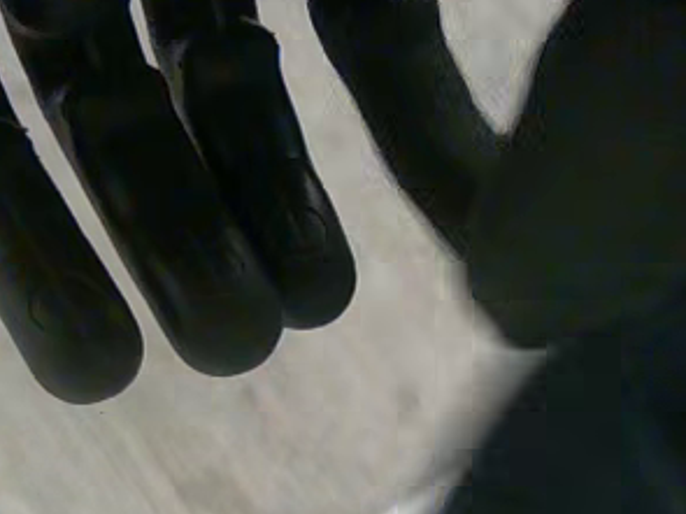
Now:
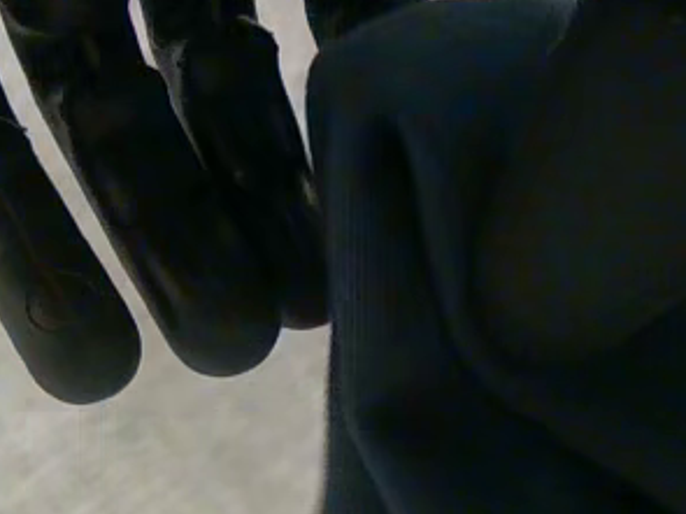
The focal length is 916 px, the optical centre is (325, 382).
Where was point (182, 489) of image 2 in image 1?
[87, 430]
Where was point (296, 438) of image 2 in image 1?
[203, 385]
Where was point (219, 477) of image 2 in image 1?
[125, 420]
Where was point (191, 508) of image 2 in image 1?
[95, 448]
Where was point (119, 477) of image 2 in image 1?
[24, 416]
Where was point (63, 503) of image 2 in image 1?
out of view
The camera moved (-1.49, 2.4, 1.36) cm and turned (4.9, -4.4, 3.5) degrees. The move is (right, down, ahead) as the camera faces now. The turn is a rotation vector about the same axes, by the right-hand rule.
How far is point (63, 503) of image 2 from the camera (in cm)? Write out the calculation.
Same point in image 1: out of view, so can't triangulate
Depth by eye ≈ 63.4 cm
